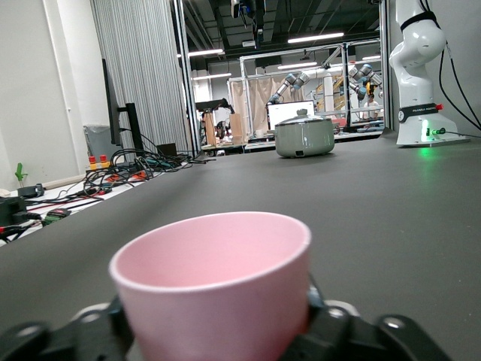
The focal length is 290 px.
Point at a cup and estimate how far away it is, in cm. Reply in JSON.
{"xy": [207, 295], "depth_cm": 8.9}
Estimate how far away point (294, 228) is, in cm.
12.9
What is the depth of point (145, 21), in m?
2.80
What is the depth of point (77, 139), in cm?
246.6
